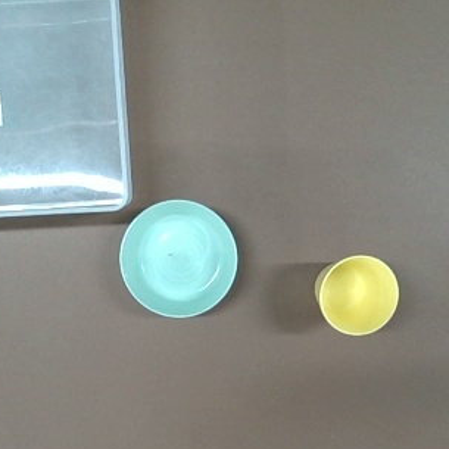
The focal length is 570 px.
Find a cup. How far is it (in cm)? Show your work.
Pixel: (358, 289)
Edge pixels: (321, 309), (396, 281)
Apparent size = √((396 − 321)² + (309 − 281)²) = 80 px
True size ≈ 7.6 cm
Depth = focal length × true size / apparent size = 570 × 7.6 / 80 = 54.1 cm
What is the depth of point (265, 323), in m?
0.634
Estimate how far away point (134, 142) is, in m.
0.606
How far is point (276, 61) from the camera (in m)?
0.597
